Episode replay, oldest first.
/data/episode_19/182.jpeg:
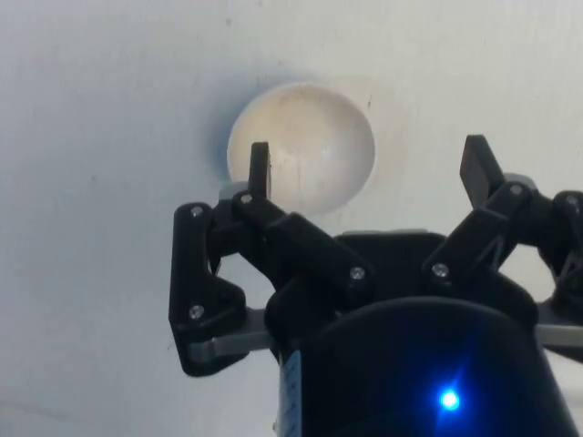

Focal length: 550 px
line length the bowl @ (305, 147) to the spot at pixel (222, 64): 9.9 centimeters.
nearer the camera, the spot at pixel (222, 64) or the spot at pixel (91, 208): The spot at pixel (222, 64).
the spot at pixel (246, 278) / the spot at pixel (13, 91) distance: 27.2 centimeters.
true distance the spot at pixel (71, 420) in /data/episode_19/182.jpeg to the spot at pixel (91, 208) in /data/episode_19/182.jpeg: 32.9 centimeters.
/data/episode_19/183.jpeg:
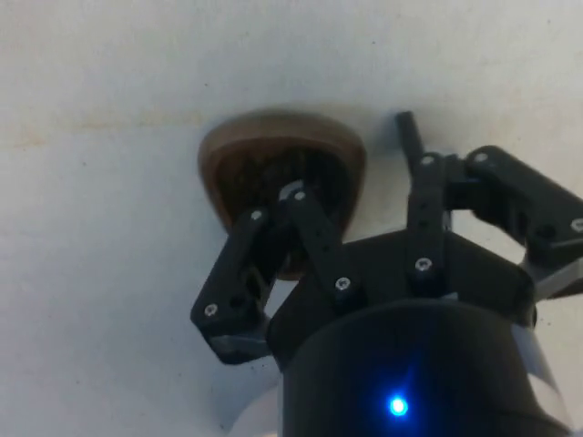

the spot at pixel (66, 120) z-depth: 26.6 centimeters.
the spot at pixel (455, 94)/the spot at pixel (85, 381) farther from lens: The spot at pixel (85, 381).
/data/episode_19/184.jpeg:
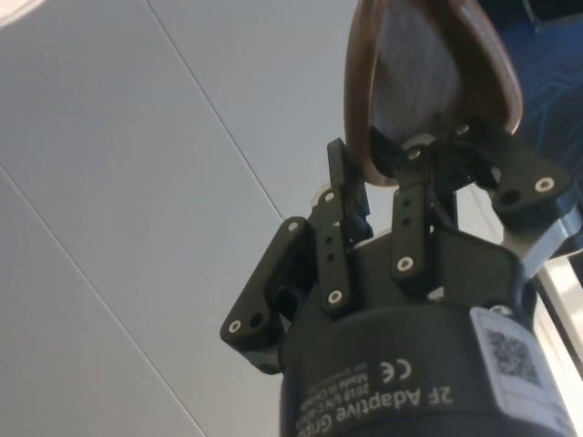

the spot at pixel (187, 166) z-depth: 116.1 centimeters.
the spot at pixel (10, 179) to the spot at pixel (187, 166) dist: 33.4 centimeters.
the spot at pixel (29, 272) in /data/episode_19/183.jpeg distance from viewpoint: 33.0 centimeters.
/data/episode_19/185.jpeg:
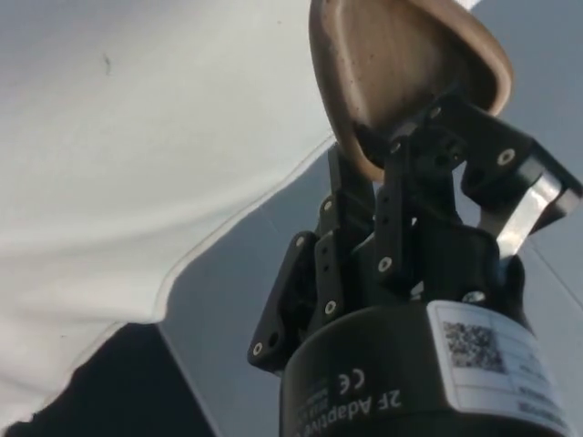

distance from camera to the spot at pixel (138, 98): 32.7 centimeters.
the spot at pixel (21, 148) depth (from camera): 31.0 centimeters.
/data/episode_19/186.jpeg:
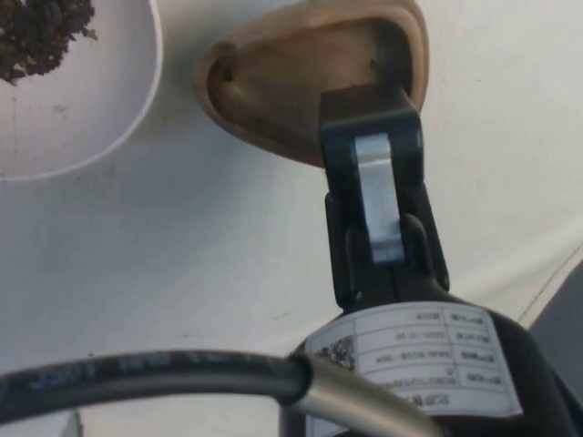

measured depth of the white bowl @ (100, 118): 24.8 centimeters.
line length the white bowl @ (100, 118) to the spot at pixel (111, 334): 19.9 centimeters.
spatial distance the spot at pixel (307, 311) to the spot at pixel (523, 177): 19.0 centimeters.
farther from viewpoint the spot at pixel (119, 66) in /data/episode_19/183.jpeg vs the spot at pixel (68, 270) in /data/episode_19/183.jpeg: The spot at pixel (68, 270) in /data/episode_19/183.jpeg.
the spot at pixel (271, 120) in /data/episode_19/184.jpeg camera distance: 119.3 centimeters.
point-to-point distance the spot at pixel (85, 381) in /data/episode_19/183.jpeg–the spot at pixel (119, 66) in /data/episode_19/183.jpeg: 24.0 centimeters.
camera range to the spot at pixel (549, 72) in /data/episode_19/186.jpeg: 34.9 centimeters.
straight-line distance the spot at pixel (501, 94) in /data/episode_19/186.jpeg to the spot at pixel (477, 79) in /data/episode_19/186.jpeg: 2.3 centimeters.
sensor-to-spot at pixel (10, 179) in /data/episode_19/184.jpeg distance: 106.9 centimeters.
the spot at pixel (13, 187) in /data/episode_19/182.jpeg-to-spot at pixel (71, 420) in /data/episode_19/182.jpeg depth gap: 19.6 centimeters.
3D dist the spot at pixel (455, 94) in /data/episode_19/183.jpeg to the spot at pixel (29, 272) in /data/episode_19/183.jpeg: 25.7 centimeters.
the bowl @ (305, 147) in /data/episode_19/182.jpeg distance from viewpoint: 48.7 centimeters.
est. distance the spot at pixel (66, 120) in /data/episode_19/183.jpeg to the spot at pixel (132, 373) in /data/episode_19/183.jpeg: 19.0 centimeters.
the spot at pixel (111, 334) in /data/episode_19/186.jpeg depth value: 39.8 centimeters.
